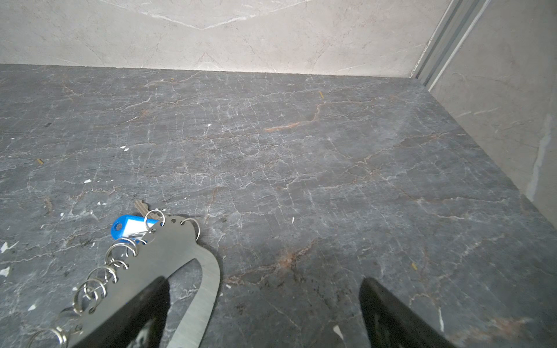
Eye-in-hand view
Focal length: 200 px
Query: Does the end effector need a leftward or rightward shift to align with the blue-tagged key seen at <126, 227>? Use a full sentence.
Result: Compared with the jaws, the blue-tagged key seen at <126, 227> is off to the left.
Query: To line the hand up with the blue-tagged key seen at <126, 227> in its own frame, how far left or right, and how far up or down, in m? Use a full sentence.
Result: In the gripper frame, pointing the fingers straight at the blue-tagged key seen at <126, 227> calls for a shift of 0.124 m left and 0.032 m down.
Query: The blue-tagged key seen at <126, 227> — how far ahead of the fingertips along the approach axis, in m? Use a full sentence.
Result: Counting only the direction the gripper points, the blue-tagged key seen at <126, 227> is ahead of the jaw tips by 0.078 m.
